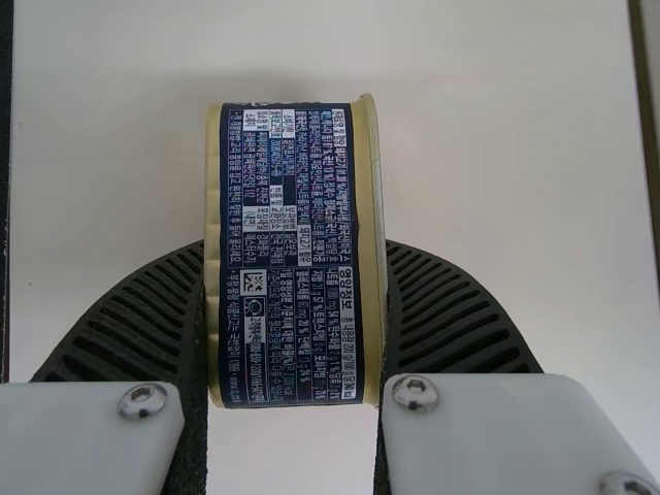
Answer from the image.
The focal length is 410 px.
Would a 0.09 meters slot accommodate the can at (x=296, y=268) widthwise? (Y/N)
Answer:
Y
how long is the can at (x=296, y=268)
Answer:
0.078 meters
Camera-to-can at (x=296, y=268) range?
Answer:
0.101 meters
